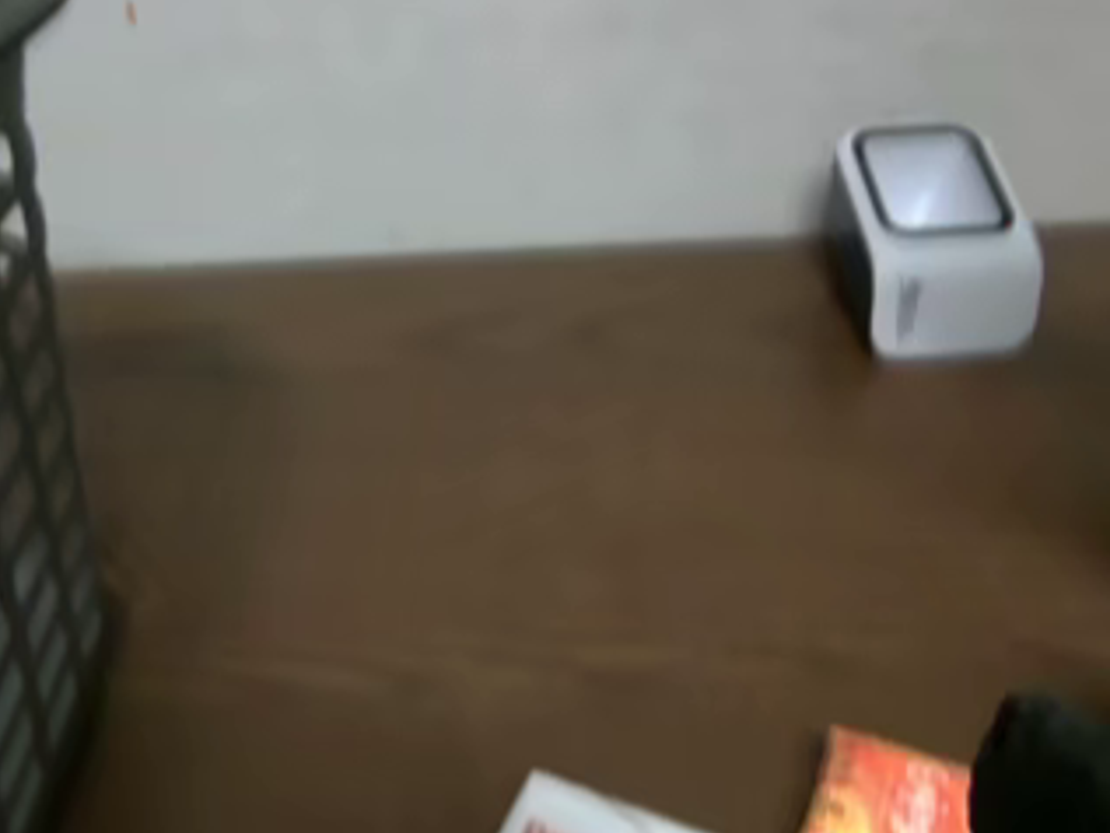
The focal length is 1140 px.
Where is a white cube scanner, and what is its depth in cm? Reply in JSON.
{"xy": [929, 239], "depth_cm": 57.3}
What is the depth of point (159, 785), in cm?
41.1
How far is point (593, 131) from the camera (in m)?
0.67
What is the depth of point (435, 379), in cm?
60.6
